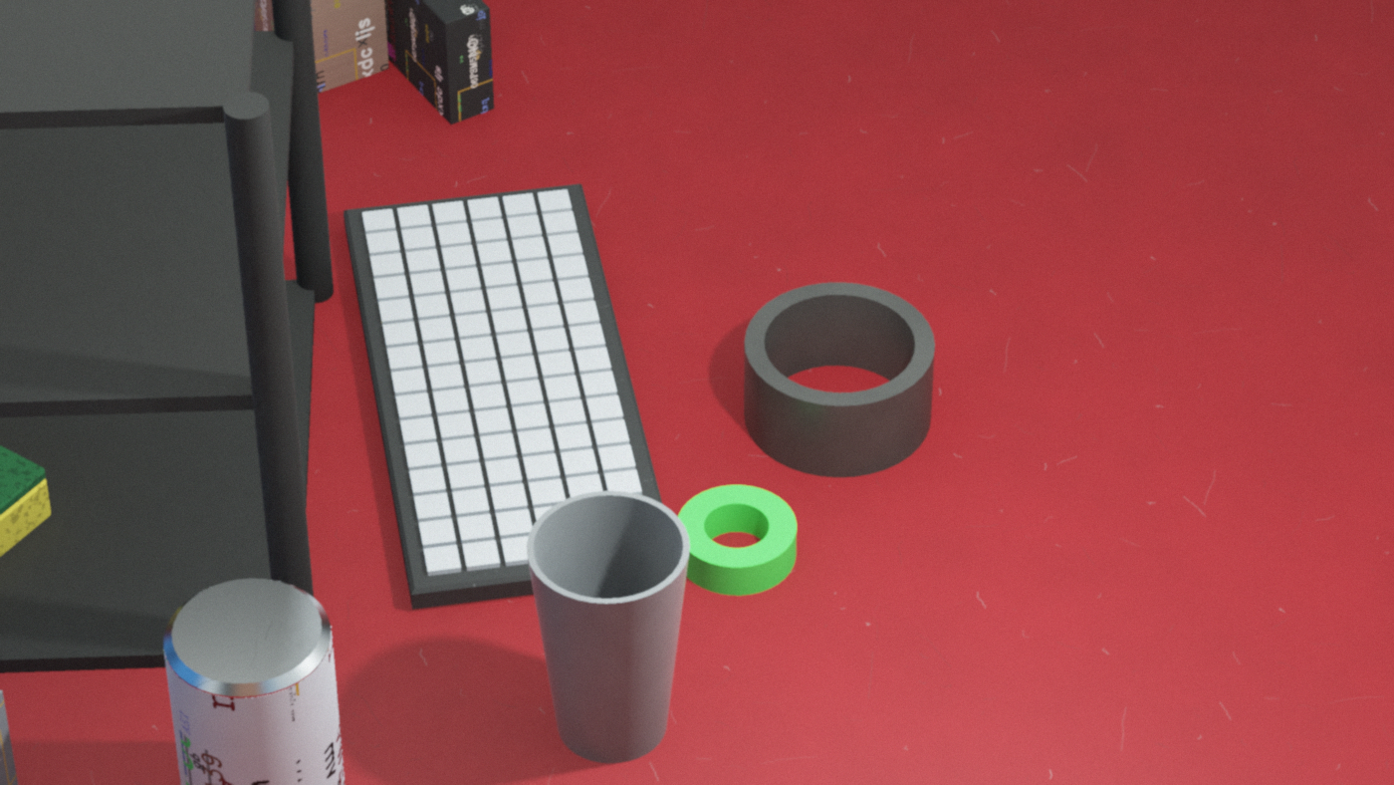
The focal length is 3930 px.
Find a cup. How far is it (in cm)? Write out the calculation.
Pixel: (609, 618)
Opposite edges: (581, 756), (615, 491)
Size in pixels = √((615 - 581)² + (756 - 491)²) = 267 px
Physical size ≈ 12.7 cm
Distance from the camera = focal length · physical size / size in pixels = 3930 · 12.7 / 267 = 186.9 cm
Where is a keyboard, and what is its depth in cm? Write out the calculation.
Pixel: (491, 379)
Opposite edges: (377, 413), (627, 368)
Size in pixels = √((627 - 377)² + (413 - 368)²) = 254 px
Physical size ≈ 13.0 cm
Distance from the camera = focal length · physical size / size in pixels = 3930 · 13.0 / 254 = 201.1 cm
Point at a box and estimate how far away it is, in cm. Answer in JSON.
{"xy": [444, 53], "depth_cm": 216.1}
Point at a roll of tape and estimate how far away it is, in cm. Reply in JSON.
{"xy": [745, 517], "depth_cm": 193.5}
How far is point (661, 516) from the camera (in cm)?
178.8
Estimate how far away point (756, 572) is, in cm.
190.0
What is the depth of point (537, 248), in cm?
208.3
